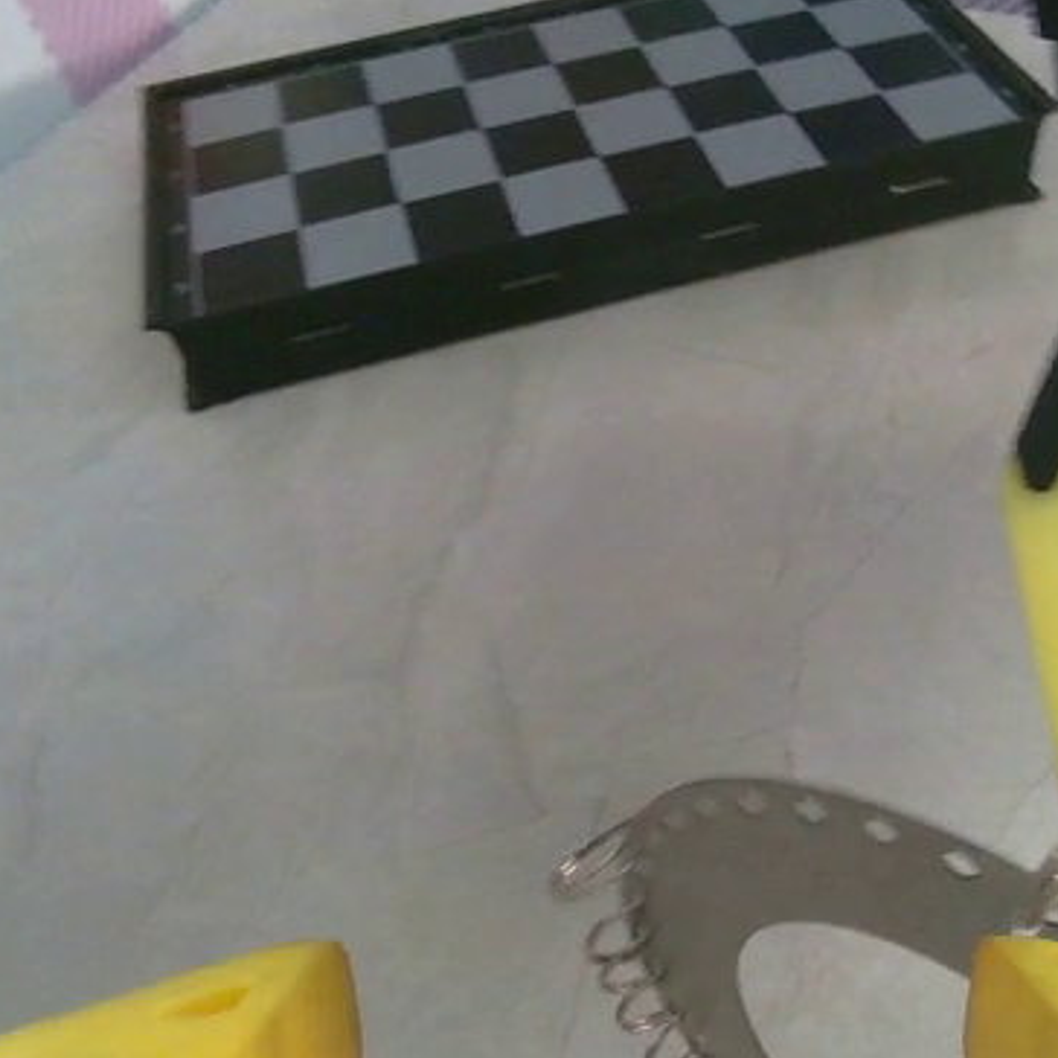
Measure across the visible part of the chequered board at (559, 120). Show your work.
True span ≈ 32.3 cm
Edge pixels: (185, 209), (938, 32)
Span in pixels = √((938 − 185)² + (209 − 32)²) = 774 px
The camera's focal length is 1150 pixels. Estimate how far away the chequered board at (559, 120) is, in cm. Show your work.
Depth = focal length × true span / span in pixels = 1150 × 32.3 / 774 = 48.0 cm
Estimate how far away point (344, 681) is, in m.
0.35
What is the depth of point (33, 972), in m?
0.30
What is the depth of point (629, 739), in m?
0.33
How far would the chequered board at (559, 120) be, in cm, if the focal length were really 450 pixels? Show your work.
Depth = focal length × true span / span in pixels = 450 × 32.3 / 774 = 18.8 cm
